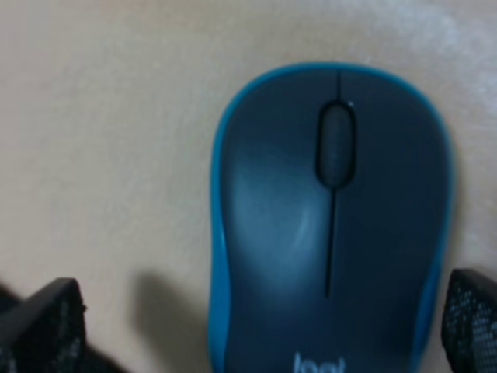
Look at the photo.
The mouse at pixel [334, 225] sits 3 centimeters from the gripper's fingertips.
